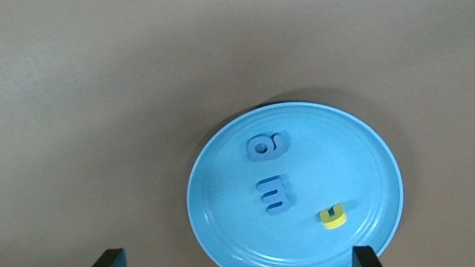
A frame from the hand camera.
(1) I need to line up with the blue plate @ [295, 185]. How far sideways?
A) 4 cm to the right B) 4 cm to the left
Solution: A)
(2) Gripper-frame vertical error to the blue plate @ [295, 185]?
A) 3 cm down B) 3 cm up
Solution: A)
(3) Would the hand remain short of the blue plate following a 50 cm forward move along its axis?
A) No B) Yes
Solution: A)
